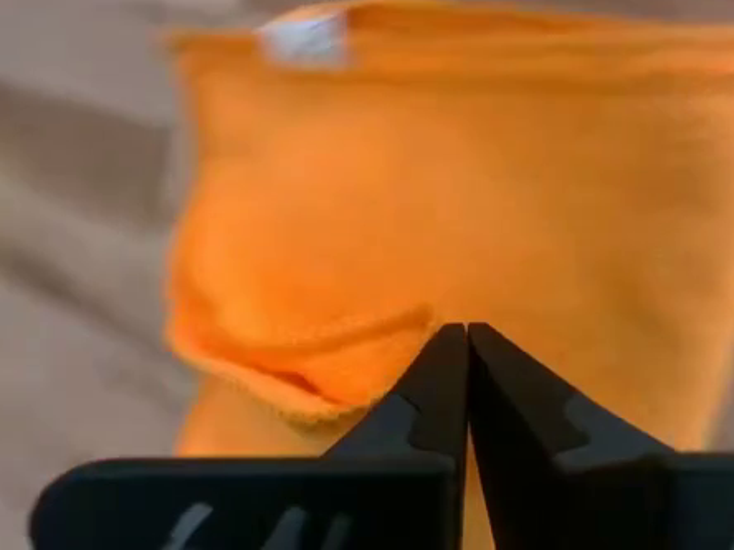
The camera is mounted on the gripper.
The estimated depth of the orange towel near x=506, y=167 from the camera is 14.2 cm.
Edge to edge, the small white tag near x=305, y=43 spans 1.3 cm.
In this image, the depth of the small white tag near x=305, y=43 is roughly 16.3 cm.
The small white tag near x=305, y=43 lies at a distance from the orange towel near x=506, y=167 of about 7.4 cm.
